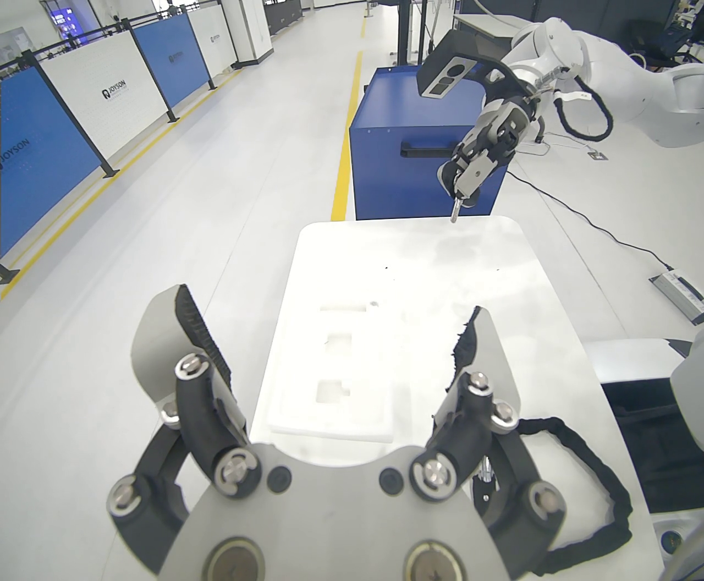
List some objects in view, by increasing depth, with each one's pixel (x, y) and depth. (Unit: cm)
blue metal cabinet: [400, 138], 65.2 cm
white partition panel: [106, 83], 254.2 cm
blue partition panel: [169, 45], 334.9 cm
white partition panel: [209, 25], 405.6 cm

